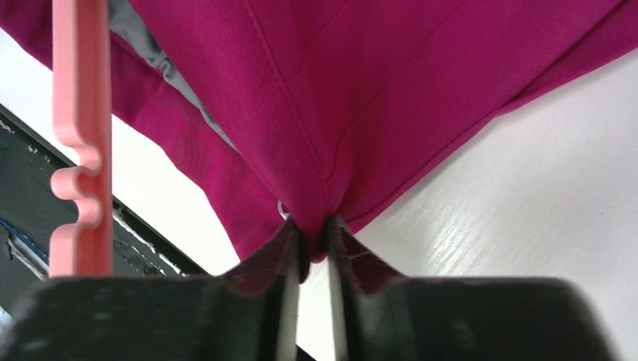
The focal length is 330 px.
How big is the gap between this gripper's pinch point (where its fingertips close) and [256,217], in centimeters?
4.2

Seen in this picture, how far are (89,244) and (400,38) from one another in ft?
0.49

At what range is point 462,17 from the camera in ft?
0.48

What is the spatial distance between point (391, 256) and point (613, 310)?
99 mm

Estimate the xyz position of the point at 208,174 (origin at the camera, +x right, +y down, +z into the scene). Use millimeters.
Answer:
(-63, -4, 186)

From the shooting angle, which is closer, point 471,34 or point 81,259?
point 81,259

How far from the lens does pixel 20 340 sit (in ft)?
0.10

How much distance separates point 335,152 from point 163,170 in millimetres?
118

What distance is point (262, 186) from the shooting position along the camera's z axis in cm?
17.5

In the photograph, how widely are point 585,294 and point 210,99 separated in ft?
0.62

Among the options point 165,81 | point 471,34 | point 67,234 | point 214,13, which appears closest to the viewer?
point 67,234

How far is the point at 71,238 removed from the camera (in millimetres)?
87

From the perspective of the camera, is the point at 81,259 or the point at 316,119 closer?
the point at 81,259

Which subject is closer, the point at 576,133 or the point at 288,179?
the point at 288,179

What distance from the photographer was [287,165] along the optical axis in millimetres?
128

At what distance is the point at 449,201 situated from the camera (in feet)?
0.53

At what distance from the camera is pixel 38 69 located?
0.761 ft

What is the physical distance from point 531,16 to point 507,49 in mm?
15

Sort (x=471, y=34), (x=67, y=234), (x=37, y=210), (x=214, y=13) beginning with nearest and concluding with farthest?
(x=67, y=234)
(x=214, y=13)
(x=471, y=34)
(x=37, y=210)

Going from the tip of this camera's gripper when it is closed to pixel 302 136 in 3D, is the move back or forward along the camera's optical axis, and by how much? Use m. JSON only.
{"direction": "back", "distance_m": 0.019}

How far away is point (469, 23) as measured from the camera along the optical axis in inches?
5.70

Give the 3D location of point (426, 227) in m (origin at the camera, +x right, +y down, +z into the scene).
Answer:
(0.055, 0.023, 0.165)

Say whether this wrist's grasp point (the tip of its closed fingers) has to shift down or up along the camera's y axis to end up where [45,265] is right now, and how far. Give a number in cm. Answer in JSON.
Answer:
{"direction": "down", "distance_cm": 4.3}

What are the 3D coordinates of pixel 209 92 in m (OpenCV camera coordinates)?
(-0.043, -0.035, 0.129)

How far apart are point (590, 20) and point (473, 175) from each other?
76mm

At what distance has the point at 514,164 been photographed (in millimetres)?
155

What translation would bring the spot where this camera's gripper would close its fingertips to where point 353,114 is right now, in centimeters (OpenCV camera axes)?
(1.9, -5.0, 1.1)
